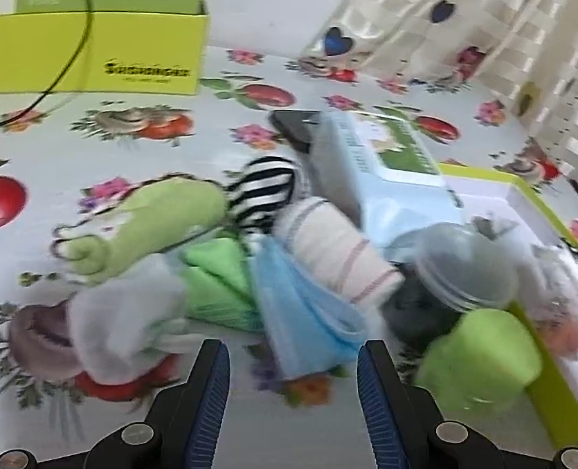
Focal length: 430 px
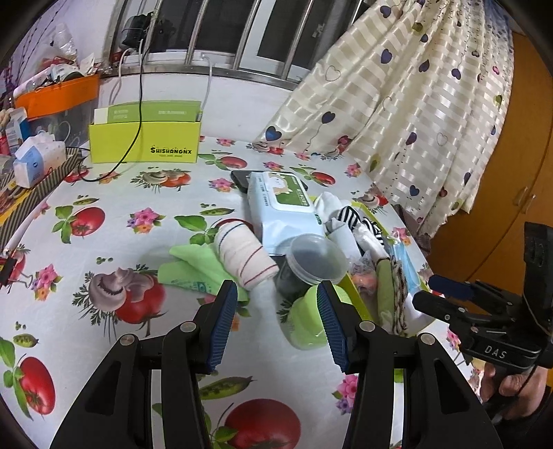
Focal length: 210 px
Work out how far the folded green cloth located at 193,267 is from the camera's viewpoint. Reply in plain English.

The estimated depth of the folded green cloth located at 193,267 from the camera is 0.230 m.

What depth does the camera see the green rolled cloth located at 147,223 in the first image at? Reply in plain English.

The green rolled cloth located at 147,223 in the first image lies at roughly 0.216 m from the camera.

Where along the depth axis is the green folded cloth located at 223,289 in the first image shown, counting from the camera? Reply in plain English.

Looking through the camera, the green folded cloth located at 223,289 in the first image shown is about 0.246 m away.

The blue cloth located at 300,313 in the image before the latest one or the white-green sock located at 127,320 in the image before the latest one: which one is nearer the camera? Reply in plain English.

Of the two, the blue cloth located at 300,313 in the image before the latest one and the white-green sock located at 127,320 in the image before the latest one, the one nearest the camera is the white-green sock.

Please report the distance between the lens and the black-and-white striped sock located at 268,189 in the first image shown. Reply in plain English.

The black-and-white striped sock located at 268,189 in the first image shown appears at a camera distance of 0.253 m.

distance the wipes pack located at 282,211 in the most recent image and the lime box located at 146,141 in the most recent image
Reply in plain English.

The segment joining the wipes pack located at 282,211 in the most recent image and the lime box located at 146,141 in the most recent image has a length of 0.340 m.

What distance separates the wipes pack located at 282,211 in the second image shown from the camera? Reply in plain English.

The wipes pack located at 282,211 in the second image shown has a depth from the camera of 0.271 m.

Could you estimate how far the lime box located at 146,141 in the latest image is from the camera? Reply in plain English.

Seen from the camera, the lime box located at 146,141 in the latest image lies at a depth of 0.360 m.

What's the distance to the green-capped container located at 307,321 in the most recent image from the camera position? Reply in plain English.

Seen from the camera, the green-capped container located at 307,321 in the most recent image lies at a depth of 0.173 m.

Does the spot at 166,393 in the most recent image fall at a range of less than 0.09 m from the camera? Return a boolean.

true

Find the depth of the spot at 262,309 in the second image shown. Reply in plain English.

From where the picture was taken, the spot at 262,309 in the second image shown is about 0.226 m away.

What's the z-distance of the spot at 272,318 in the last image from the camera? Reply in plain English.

The spot at 272,318 in the last image is at a depth of 0.221 m.

